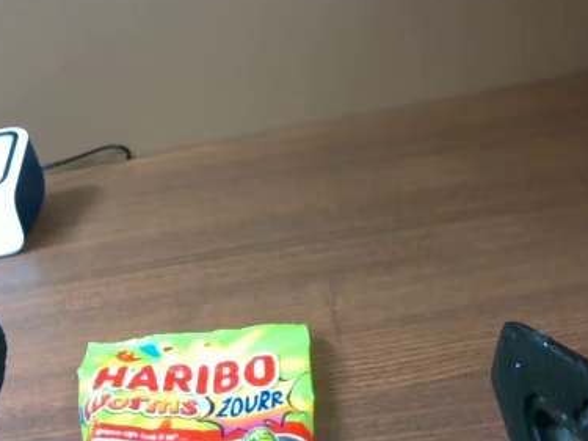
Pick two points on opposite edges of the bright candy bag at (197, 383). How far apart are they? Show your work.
True size ≈ 13.1 cm
Endpoints: (79, 383), (311, 383)
Apparent size = 311 − 79 = 232 px
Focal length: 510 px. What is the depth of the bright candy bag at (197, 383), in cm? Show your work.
Distance = focal length × true size / apparent size = 510 × 13.1 / 232 = 28.8 cm
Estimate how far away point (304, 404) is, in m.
0.26
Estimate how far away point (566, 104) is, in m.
0.57
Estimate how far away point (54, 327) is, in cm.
38.6
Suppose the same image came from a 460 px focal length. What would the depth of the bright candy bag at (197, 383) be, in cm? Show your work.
Distance = focal length × true size / apparent size = 460 × 13.1 / 232 = 26.0 cm
